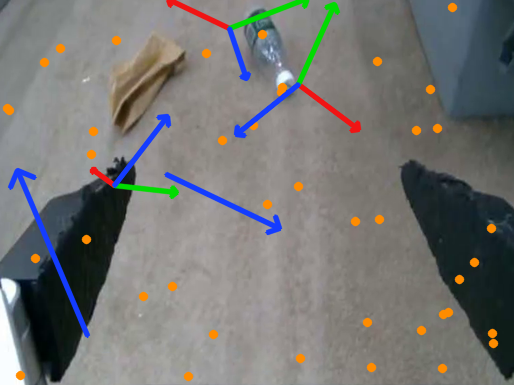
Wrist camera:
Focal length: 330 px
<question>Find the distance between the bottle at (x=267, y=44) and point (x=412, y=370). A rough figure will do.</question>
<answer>455 millimeters</answer>
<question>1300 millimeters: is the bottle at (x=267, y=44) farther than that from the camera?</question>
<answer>no</answer>
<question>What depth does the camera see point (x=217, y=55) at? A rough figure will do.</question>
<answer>705 millimeters</answer>
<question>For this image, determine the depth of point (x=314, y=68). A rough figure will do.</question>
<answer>629 millimeters</answer>
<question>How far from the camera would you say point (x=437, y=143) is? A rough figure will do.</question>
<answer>501 millimeters</answer>
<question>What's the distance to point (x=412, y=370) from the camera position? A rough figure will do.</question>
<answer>373 millimeters</answer>
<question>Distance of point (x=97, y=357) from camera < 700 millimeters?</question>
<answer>yes</answer>
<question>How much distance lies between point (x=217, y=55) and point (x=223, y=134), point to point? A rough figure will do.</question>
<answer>187 millimeters</answer>
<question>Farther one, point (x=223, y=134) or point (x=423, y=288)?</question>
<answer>point (x=223, y=134)</answer>
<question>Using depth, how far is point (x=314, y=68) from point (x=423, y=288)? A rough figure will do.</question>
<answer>357 millimeters</answer>
